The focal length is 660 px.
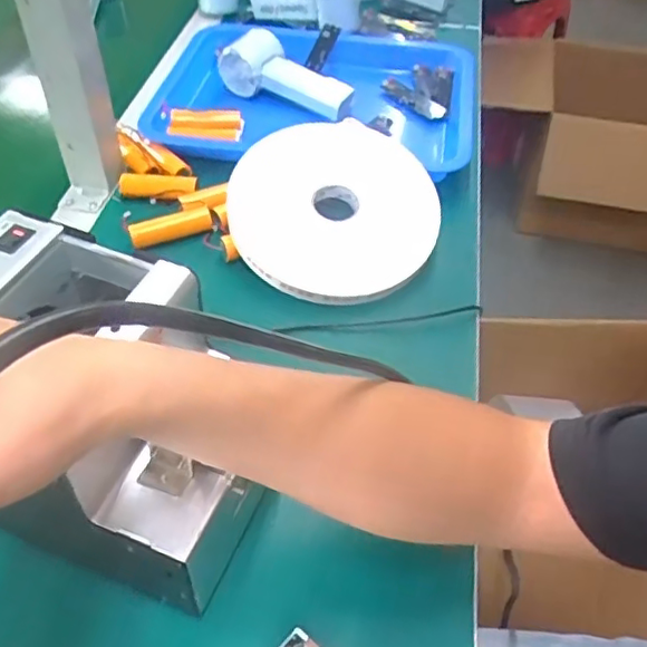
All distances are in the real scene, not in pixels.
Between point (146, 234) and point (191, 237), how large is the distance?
1.52 inches

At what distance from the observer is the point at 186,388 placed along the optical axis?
10.51 inches

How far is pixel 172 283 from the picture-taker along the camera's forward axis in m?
0.356

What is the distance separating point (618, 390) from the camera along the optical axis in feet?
3.776

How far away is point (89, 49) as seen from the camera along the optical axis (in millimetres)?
546

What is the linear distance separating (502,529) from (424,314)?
21.2 centimetres

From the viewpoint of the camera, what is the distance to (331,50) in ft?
2.518

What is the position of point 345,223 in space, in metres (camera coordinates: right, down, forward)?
(0.018, -0.085, 0.557)

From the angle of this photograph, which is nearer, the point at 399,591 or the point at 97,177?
the point at 399,591

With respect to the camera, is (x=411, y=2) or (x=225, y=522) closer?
(x=225, y=522)

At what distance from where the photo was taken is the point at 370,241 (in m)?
0.555

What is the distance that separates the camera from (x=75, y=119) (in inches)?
22.53

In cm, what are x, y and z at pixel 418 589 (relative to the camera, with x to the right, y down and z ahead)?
(5.4, 15.0, 37.0)

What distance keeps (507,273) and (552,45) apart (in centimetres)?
60.4

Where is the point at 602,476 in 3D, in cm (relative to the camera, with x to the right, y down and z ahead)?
(13.6, 7.5, 32.0)

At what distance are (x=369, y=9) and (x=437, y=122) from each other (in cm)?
30.0

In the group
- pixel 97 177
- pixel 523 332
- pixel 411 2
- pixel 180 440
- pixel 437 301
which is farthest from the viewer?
pixel 523 332

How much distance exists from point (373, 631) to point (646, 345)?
882mm

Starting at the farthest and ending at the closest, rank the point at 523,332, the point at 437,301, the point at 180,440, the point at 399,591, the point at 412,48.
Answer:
1. the point at 523,332
2. the point at 412,48
3. the point at 437,301
4. the point at 399,591
5. the point at 180,440

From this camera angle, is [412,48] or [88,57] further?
[412,48]

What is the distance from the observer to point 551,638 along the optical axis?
594mm

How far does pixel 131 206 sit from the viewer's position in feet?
2.015

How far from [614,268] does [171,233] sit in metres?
1.511
